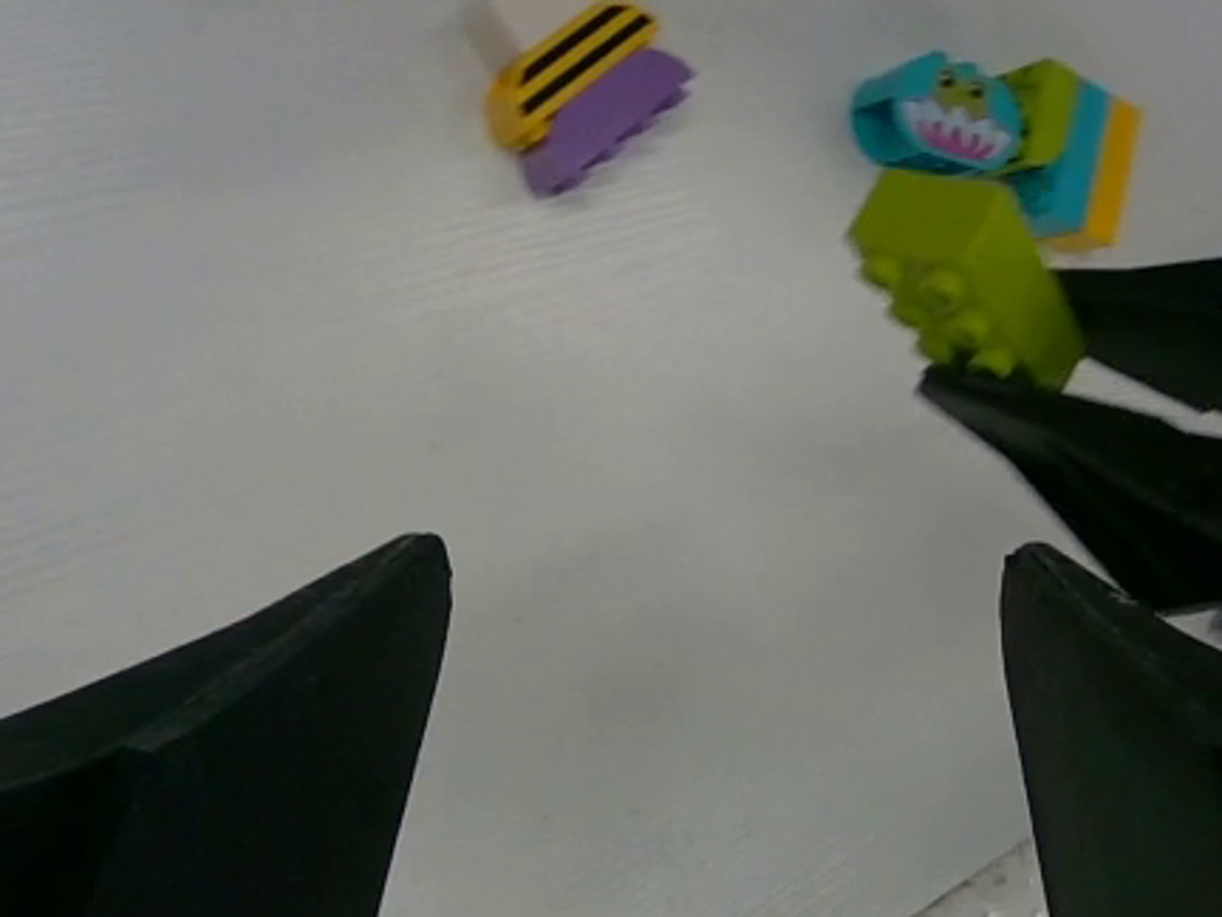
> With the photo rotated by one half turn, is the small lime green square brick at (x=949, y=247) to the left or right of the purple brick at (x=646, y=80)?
Left
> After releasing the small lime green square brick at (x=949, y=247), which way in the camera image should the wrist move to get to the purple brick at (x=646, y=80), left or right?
Left
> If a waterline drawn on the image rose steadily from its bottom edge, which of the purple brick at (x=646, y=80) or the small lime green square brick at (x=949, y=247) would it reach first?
The small lime green square brick
